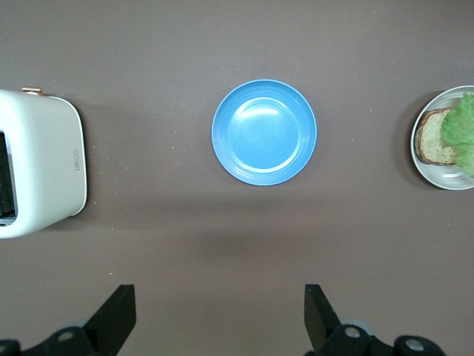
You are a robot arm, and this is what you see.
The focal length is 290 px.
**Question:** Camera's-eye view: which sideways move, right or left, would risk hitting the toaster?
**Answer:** Left

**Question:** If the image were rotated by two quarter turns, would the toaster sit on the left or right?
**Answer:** Right

